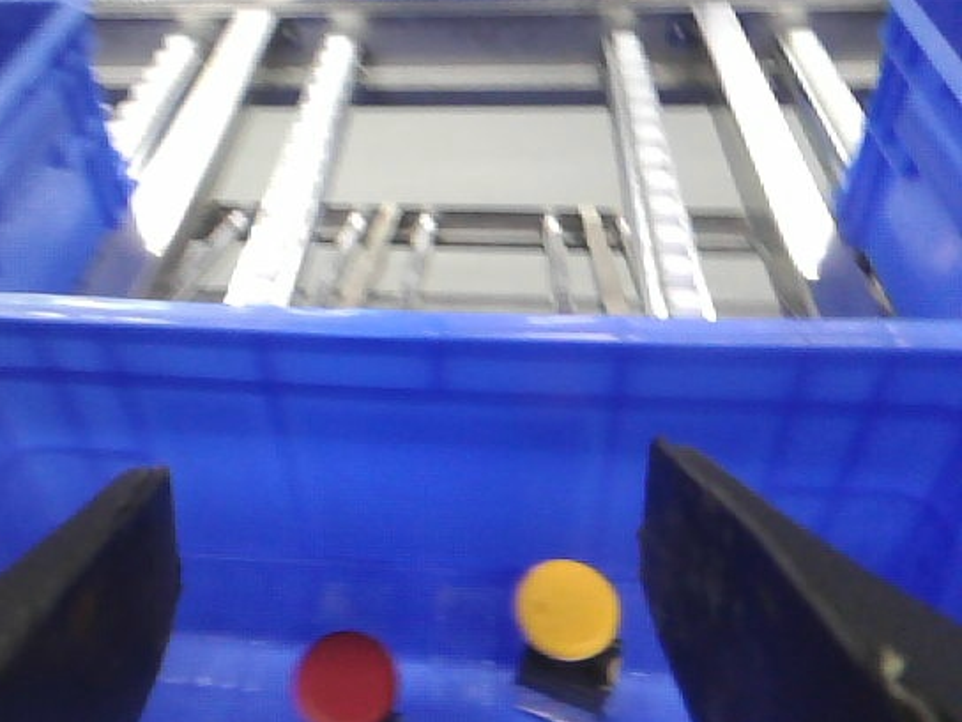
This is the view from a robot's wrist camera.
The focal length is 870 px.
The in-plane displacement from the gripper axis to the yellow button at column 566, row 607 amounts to 0.06 metres to the right and 0.16 metres down.
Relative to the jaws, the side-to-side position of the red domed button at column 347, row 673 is 0.02 metres to the left.
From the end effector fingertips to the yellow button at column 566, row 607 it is 0.24 metres.
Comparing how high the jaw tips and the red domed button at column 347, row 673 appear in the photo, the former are higher.
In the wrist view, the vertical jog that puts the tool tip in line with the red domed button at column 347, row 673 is 0.18 metres down.
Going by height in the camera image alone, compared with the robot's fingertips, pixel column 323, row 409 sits higher.
